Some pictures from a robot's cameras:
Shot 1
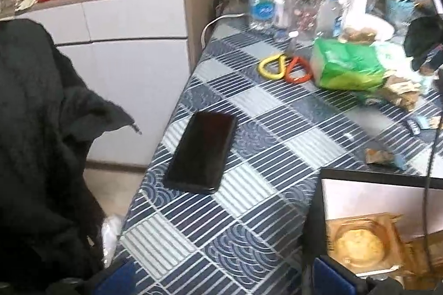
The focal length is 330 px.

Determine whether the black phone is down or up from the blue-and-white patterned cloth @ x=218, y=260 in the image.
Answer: Up
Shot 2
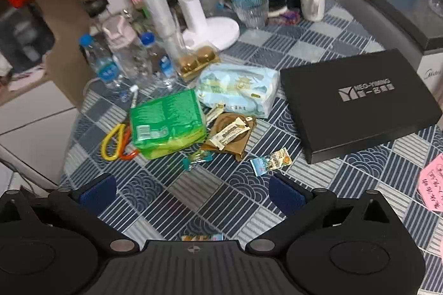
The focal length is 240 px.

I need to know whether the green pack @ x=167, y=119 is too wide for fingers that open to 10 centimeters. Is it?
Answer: Yes
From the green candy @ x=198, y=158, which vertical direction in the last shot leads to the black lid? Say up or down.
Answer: Up
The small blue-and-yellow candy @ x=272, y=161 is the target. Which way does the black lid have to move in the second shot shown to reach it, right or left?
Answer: Left
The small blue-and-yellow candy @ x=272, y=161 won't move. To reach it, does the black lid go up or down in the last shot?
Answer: Down
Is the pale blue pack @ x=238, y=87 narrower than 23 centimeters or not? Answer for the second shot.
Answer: Yes
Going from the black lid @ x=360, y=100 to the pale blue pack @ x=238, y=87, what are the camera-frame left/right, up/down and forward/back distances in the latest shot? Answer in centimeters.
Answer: 21.8 centimeters to the left; 2.5 centimeters up; 8.5 centimeters forward
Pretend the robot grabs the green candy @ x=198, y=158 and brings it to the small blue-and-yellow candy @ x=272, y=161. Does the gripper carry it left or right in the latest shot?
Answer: Right
